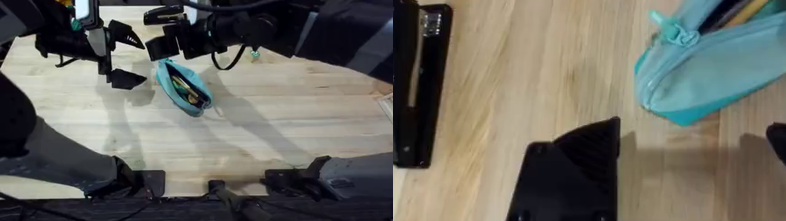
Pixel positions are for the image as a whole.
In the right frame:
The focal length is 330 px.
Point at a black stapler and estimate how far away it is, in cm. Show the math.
Pixel: (410, 80)
Endpoints: (394, 165), (419, 4)
Size in pixels = √((419 - 394)² + (165 - 4)²) = 163 px
Actual size ≈ 16.6 cm
Distance from the camera = focal length × actual size / size in pixels = 330 × 16.6 / 163 = 33.6 cm
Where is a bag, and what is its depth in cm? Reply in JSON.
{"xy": [759, 52], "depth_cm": 24.0}
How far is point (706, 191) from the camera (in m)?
0.289
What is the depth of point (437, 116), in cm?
36.0
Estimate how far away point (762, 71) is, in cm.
25.7
